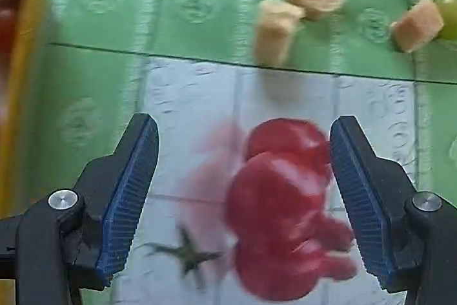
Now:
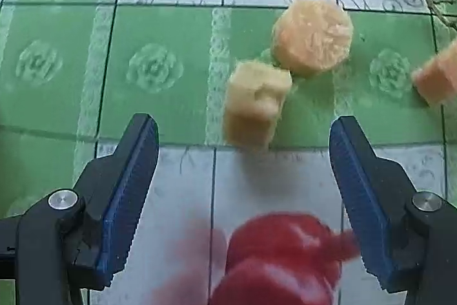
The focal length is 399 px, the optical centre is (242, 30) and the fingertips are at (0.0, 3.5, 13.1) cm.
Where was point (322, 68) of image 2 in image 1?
[323, 11]
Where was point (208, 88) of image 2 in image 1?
[237, 22]
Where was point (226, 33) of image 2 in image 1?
out of view
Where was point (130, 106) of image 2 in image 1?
[174, 32]
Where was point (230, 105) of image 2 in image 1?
[253, 36]
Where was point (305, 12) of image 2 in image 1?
out of view
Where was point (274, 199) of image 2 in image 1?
[283, 106]
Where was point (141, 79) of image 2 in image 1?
[186, 12]
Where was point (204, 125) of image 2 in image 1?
[233, 48]
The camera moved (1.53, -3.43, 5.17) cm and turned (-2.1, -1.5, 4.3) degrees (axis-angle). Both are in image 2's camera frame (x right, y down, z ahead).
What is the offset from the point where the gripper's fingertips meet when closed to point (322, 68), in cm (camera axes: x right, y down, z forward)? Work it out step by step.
Match in image 1: (323, 11)
Lens distortion: small
With the camera's turn undone = (323, 11) rotated by (2.1, 1.5, -4.3) degrees = (332, -10)
Parallax in y = -10 − 68 = -78 px
Pixels from centre = -10 − 30 = -40 px
Depth = (focal length × move down − pixels from centre × move ahead) ÷ parallax = (399 × (-3.43) − (-40) × 5.17) ÷ (-78) = (-1368.57 − (-206.8)) ÷ (-78) = -1161.77 ÷ (-78) = 14.9 cm
Right of the camera = (x − centre x) × depth ÷ focal length = (322 − 242) × 14.9 ÷ 399 = 3.0 cm
Down from the camera = (y − centre y) × depth ÷ focal length = (68 − 30) × 14.9 ÷ 399 = 1.4 cm
From the fingertips = (right, down, depth) − fingertips = (3.0, 1.4, 14.9) − (0.0, 3.5, 13.1) = (3.0, -2.1, 1.8) cm
Between the fingers? no
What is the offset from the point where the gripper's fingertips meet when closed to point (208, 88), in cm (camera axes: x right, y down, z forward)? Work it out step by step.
Match in image 1: (237, 22)
Lens distortion: small
With the camera's turn undone = (237, 22) rotated by (2.1, 1.5, -4.3) degrees = (246, 7)
Parallax in y = 7 − 88 = -81 px
Pixels from centre = 7 − 30 = -23 px
Depth = (focal length × move down − pixels from centre × move ahead) ÷ parallax = (399 × (-3.43) − (-23) × 5.17) ÷ (-81) = (-1368.57 − (-118.91)) ÷ (-81) = -1249.66 ÷ (-81) = 15.4 cm
Right of the camera = (x − centre x) × depth ÷ focal length = (208 − 242) × 15.4 ÷ 399 = -1.3 cm
Down from the camera = (y − centre y) × depth ÷ focal length = (88 − 30) × 15.4 ÷ 399 = 2.2 cm
From the fingertips = (right, down, depth) − fingertips = (-1.3, 2.2, 15.4) − (0.0, 3.5, 13.1) = (-1.3, -1.3, 2.3) cm
Between the fingers? no
